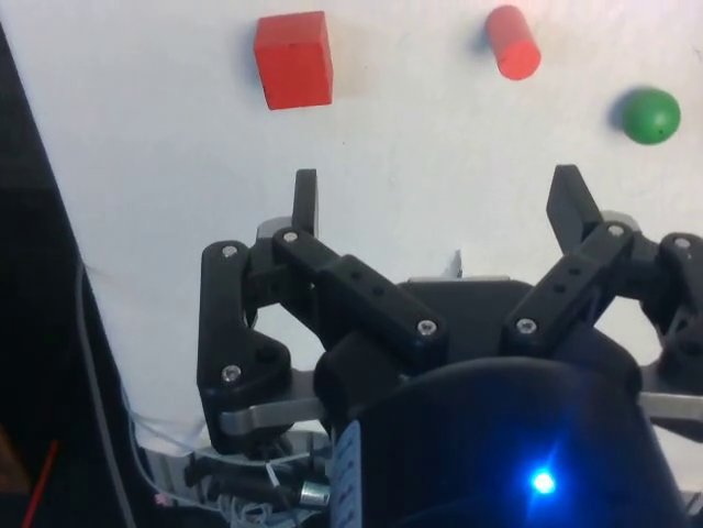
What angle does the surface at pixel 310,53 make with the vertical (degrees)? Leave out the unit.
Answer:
88
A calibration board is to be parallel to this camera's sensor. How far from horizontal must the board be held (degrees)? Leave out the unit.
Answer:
41
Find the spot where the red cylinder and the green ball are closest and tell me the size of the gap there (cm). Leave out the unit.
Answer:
10.9
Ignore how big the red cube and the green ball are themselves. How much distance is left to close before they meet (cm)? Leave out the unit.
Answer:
23.3
